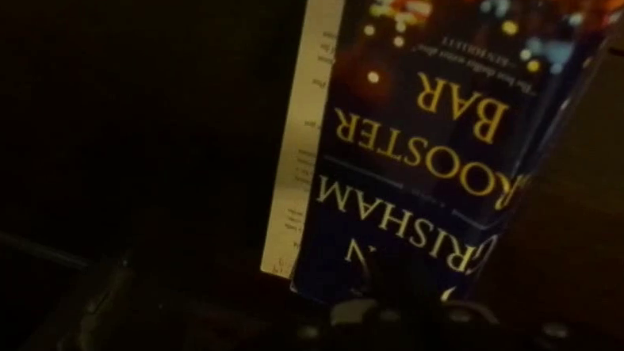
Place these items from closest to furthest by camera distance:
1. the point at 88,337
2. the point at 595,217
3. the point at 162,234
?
the point at 88,337 < the point at 595,217 < the point at 162,234

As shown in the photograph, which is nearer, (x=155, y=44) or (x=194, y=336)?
(x=155, y=44)

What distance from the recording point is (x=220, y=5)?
256mm

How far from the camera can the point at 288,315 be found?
14.14 inches

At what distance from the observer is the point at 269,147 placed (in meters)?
0.29

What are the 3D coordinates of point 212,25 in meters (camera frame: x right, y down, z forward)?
(-0.045, -0.066, 0.262)

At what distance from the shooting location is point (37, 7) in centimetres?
28.0

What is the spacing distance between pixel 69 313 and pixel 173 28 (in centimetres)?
13.4

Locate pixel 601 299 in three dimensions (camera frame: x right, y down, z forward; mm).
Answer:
(144, 62, 294)

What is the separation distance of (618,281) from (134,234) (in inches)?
10.54

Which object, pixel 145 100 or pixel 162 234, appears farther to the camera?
pixel 162 234

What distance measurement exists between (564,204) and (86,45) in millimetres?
237

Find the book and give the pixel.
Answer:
[419, 143]

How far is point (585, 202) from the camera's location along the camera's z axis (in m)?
0.27

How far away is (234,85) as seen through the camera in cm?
27.7

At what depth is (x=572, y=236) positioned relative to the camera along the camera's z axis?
277 millimetres

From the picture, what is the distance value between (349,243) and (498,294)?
9.1 cm

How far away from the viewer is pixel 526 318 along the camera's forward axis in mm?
314
